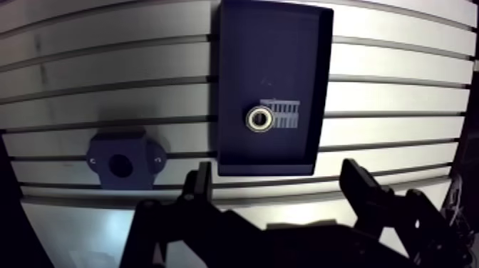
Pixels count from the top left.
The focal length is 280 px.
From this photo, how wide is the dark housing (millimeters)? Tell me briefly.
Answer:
34 mm or so.
